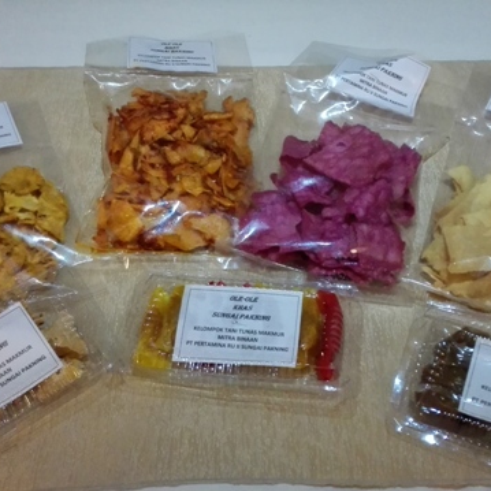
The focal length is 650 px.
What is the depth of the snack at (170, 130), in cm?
53.7
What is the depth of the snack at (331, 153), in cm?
52.3
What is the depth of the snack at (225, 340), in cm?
43.6
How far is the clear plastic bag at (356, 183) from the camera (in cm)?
52.3
